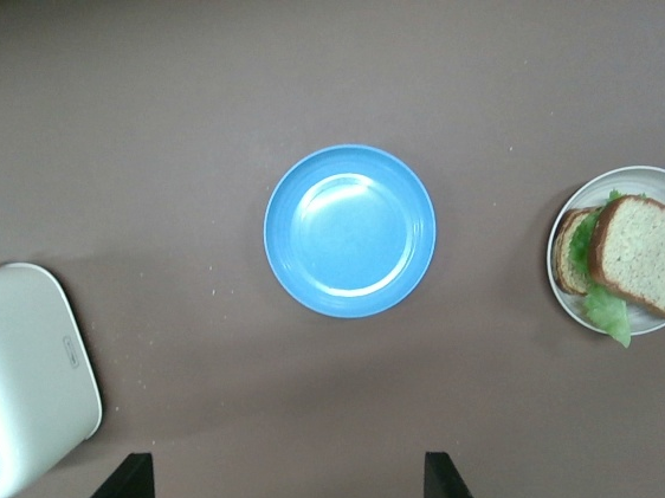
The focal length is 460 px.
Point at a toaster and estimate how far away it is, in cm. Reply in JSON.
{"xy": [20, 405], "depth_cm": 43.4}
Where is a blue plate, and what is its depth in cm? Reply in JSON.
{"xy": [348, 225], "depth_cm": 54.1}
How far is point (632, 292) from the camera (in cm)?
49.2
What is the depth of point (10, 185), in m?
0.545
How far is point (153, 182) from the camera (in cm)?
54.4
